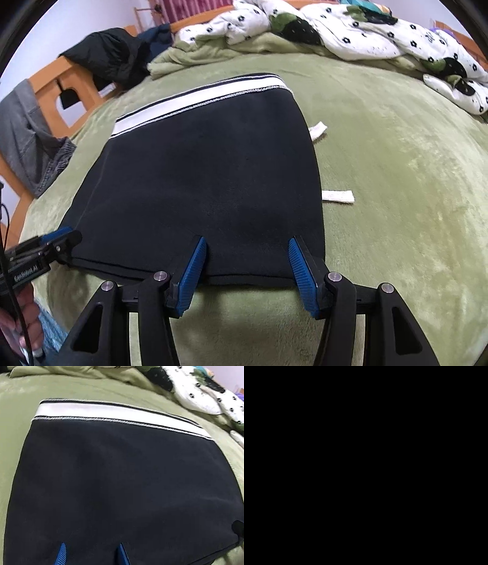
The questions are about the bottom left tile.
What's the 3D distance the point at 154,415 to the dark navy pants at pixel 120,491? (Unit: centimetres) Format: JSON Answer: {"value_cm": 18.2}
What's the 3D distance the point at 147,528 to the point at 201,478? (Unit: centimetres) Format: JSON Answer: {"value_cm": 12.0}
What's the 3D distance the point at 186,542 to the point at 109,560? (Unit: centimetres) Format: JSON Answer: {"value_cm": 6.8}
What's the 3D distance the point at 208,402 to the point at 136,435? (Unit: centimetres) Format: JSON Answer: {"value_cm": 69.1}
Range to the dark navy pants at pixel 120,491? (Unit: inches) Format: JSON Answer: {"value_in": 5.9}
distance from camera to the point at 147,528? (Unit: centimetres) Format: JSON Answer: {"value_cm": 12.5}
